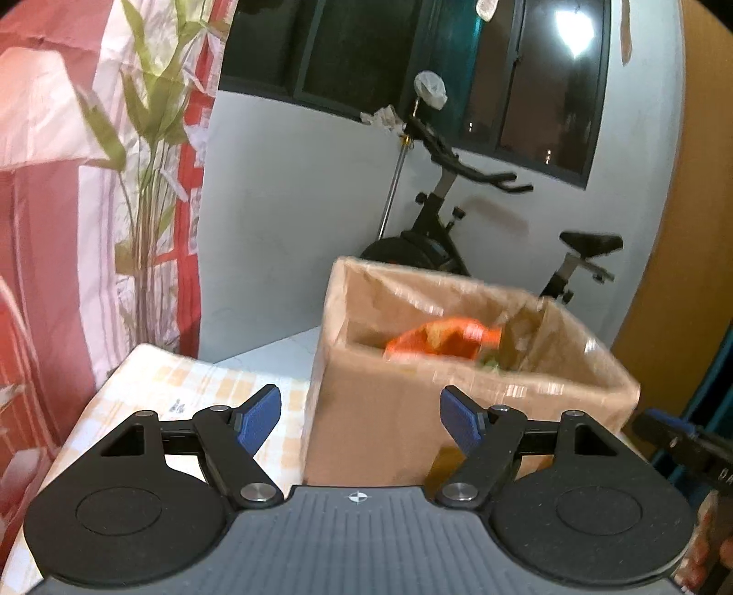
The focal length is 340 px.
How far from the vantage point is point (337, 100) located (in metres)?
1.31

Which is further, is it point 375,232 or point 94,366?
point 375,232

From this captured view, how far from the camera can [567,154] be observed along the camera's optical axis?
1.18 m

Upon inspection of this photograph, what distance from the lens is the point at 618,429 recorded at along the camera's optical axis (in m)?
0.24

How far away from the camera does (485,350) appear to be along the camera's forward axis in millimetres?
296

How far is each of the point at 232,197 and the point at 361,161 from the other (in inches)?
26.09

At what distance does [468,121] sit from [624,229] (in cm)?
94.7

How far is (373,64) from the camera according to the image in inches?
53.64

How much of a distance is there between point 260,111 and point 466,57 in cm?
127.6

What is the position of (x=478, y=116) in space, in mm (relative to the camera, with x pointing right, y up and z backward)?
(611, 993, -1472)

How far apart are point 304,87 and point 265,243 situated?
66.9 cm

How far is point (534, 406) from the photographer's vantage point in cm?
21.9

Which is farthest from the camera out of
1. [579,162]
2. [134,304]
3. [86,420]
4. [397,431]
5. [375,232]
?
[375,232]

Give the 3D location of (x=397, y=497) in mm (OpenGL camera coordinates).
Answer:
(8, -36, -59)

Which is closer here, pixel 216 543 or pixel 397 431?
pixel 216 543

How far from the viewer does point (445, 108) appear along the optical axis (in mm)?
1551

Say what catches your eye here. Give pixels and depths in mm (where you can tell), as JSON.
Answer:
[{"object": "open cardboard box", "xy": [390, 412], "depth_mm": 220}, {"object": "orange snack bag", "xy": [445, 341], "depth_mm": 308}, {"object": "red patterned curtain", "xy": [69, 183]}, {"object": "checked yellow-and-white tablecloth", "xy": [183, 389], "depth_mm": 429}]

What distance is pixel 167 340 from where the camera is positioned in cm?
62.6
